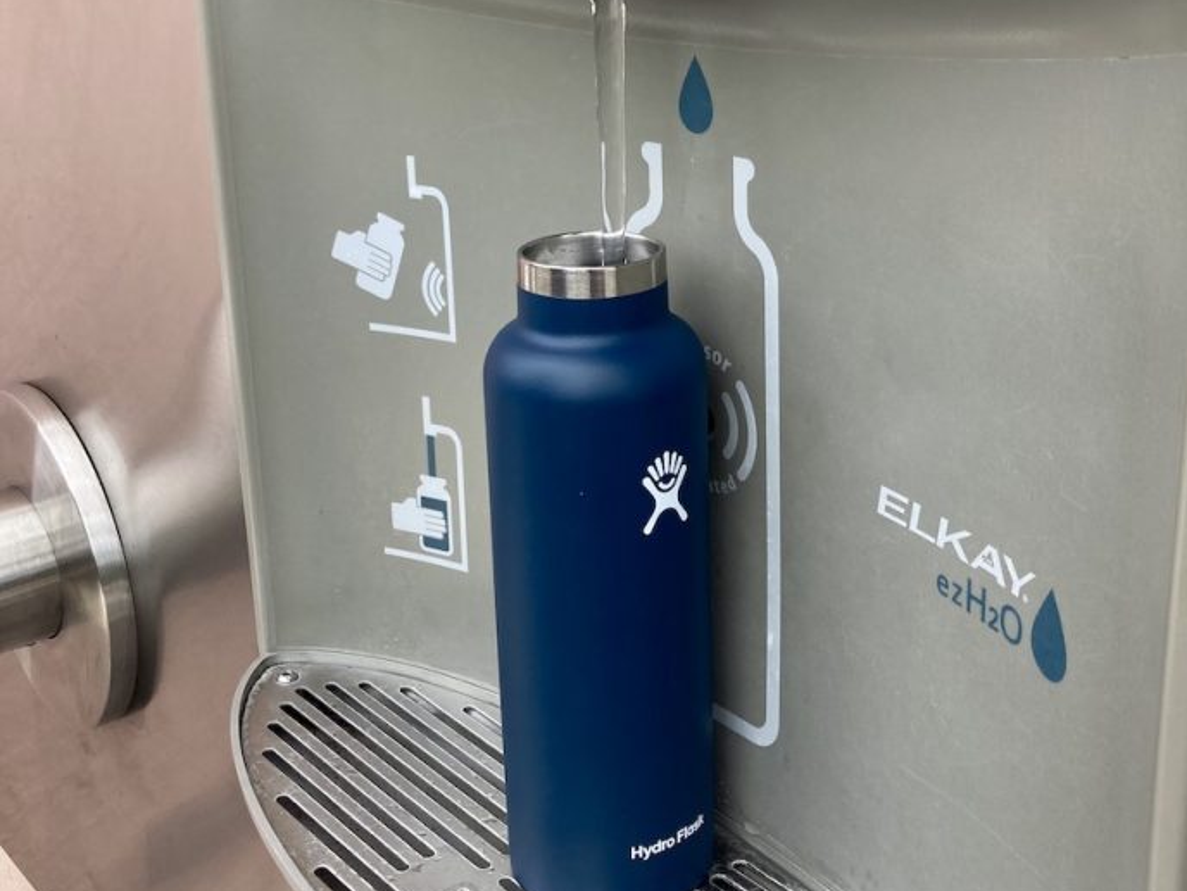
the bottle stainless steel neck rim at (589, 266) distance to camera - 80.1 centimeters
range to the blue hydro flask bottle at (601, 579) - 81.3 centimeters
the spot at pixel (556, 301) camera range - 80.6 centimeters
the spot at pixel (770, 665) depth - 86.5 centimeters
range to the spot at pixel (584, 285) - 79.9 centimeters
the blue hydro flask bottle at (601, 579) ↔ the bottle stainless steel neck rim at (589, 266) distance - 11.1 centimeters
depth reading for the spot at pixel (140, 280) - 103.7 centimeters
